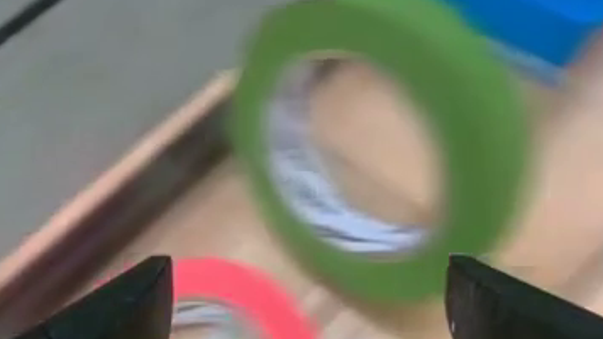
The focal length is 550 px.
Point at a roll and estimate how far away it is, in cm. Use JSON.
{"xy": [373, 22], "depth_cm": 16.7}
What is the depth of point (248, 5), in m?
1.541
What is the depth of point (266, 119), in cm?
22.1
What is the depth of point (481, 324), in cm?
9.2
